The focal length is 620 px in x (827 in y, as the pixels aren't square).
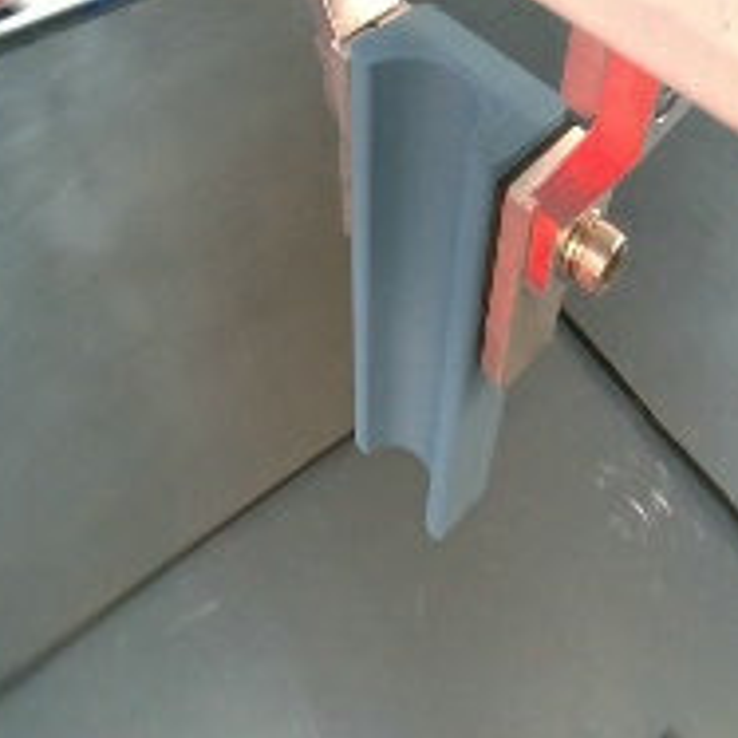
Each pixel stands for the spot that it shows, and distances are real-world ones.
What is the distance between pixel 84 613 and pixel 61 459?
64 mm

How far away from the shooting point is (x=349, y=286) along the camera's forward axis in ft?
1.24

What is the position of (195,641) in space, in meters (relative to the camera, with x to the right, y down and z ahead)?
(-0.093, 0.110, 0.334)

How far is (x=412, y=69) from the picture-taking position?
0.12 m

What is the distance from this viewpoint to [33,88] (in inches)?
12.22

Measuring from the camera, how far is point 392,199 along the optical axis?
141 millimetres

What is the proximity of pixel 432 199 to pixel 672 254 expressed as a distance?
0.996 ft

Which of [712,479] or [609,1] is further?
[712,479]

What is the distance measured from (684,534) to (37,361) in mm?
362

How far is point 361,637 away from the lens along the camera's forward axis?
331 millimetres

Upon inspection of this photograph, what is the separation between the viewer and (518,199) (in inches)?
4.16

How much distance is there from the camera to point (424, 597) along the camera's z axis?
341mm

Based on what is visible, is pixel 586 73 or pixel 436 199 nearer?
pixel 586 73

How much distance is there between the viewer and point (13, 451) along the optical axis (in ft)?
1.03

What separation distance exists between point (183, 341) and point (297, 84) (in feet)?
0.42

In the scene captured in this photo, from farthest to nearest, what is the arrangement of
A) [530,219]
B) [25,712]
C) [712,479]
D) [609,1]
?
[712,479] → [25,712] → [530,219] → [609,1]

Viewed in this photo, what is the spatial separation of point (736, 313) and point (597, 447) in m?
0.10

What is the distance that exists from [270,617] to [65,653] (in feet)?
0.36

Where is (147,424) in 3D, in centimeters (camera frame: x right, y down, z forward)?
(-11.9, 2.3, 33.9)

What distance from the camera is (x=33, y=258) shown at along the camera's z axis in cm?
31.4

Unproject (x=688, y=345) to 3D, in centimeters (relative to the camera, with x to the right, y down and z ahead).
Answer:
(19.8, -1.1, 37.2)

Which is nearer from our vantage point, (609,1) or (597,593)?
(609,1)

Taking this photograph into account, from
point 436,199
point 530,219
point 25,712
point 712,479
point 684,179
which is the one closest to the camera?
point 530,219
